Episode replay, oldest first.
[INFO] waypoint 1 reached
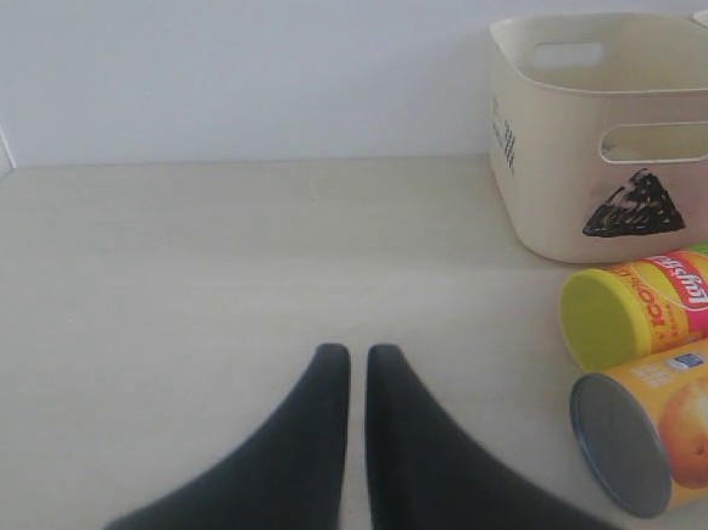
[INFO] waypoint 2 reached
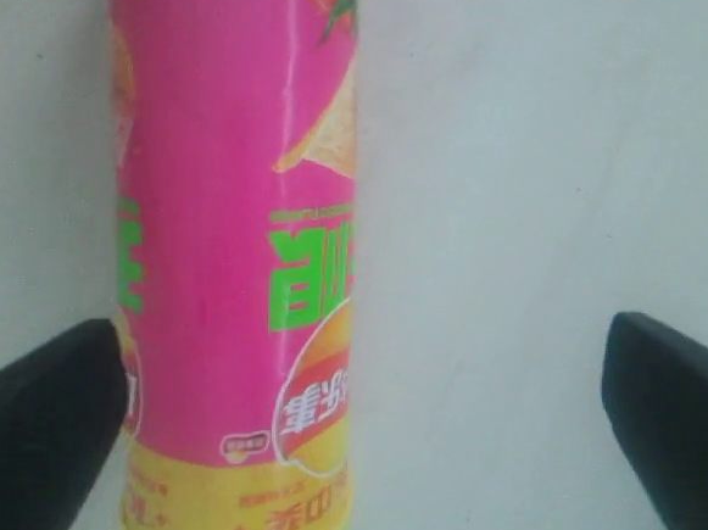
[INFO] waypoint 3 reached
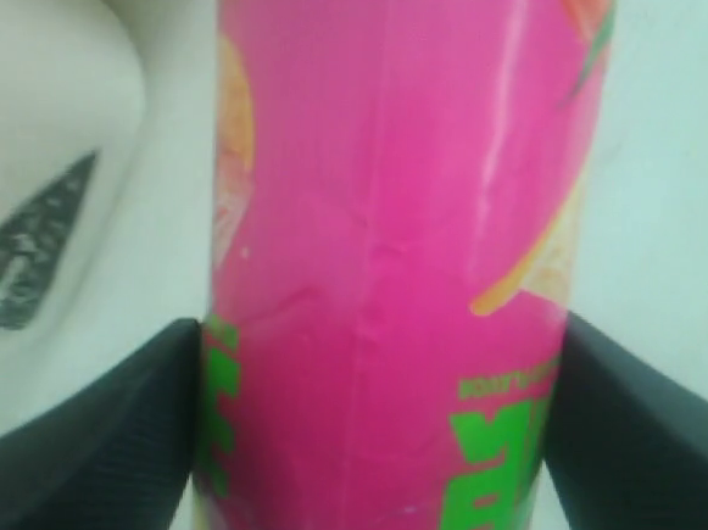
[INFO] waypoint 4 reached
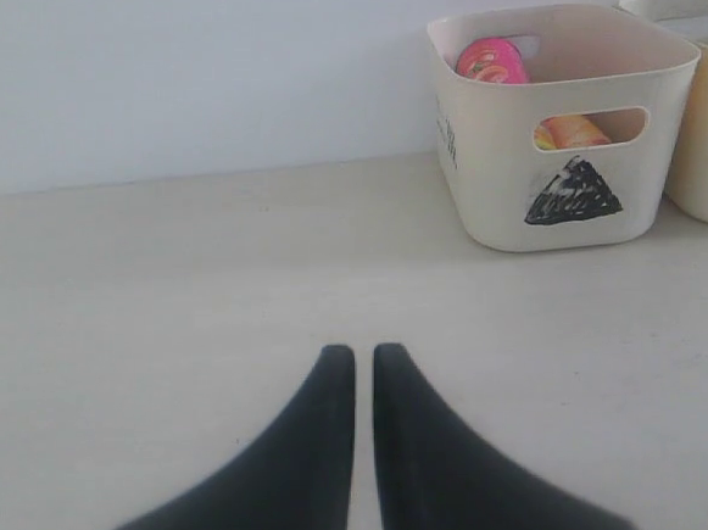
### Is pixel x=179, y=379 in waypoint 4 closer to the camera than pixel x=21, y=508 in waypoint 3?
No

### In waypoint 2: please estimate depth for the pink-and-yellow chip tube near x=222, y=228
Around 14.1 cm

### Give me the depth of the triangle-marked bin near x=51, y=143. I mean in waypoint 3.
Around 18.2 cm

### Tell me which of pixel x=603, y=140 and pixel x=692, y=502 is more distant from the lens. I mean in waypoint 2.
Pixel x=603, y=140

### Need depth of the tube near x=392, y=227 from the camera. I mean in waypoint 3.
Around 8.4 cm

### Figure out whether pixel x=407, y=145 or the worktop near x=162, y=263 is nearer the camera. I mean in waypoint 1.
The worktop near x=162, y=263

